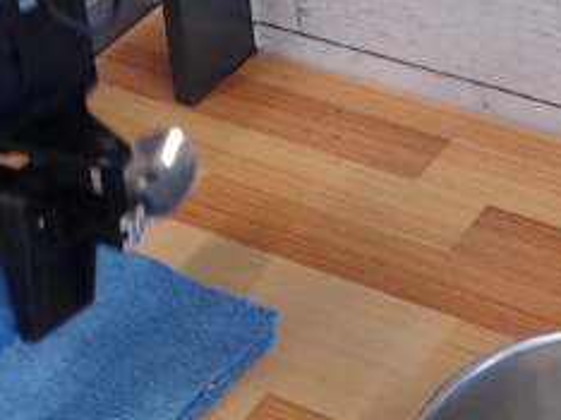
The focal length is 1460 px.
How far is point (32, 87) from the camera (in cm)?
40.2
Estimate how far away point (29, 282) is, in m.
0.413
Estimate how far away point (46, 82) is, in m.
0.407
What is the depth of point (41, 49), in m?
0.401
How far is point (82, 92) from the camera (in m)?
0.415
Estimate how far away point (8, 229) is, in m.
0.404
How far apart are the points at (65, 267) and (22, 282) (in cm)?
1.9
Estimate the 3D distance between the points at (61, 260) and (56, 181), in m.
0.033
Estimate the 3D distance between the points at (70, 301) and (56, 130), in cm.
6.1
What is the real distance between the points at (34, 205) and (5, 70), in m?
0.036
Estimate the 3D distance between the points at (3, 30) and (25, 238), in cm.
5.6
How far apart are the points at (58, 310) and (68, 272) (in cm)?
1.2
